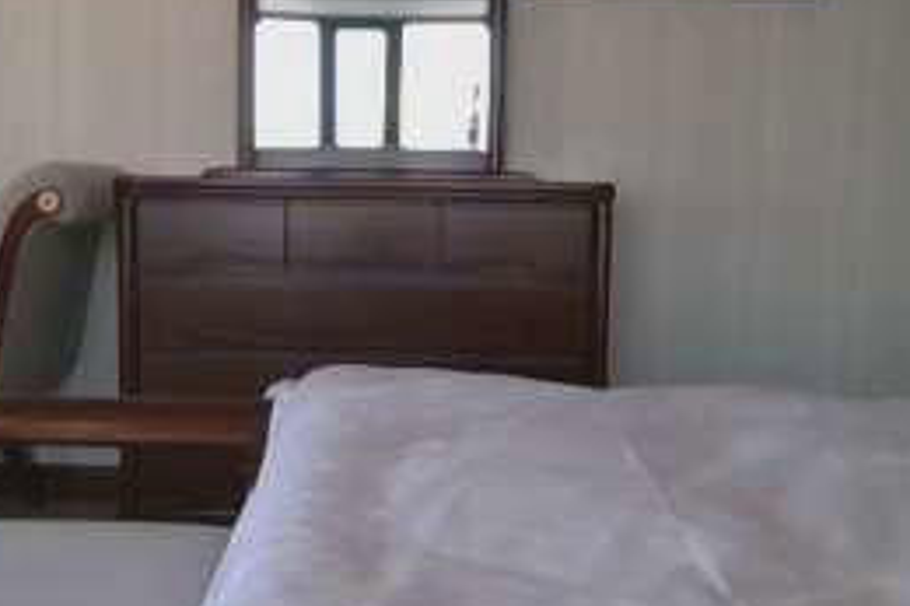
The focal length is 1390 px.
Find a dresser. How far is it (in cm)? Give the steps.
Pixel: (260, 274)
Edges: (120, 283), (607, 283)
Size in the image = 607 - 120 = 487 px
Physical size ≈ 113.8 cm
Depth = focal length * physical size / size in the image = 1390 * 113.8 / 487 = 324.8 cm
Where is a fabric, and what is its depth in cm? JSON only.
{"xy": [491, 590], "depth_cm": 85.0}
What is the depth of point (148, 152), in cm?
367.9
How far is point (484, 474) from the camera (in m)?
1.154
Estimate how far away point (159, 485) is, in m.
3.281
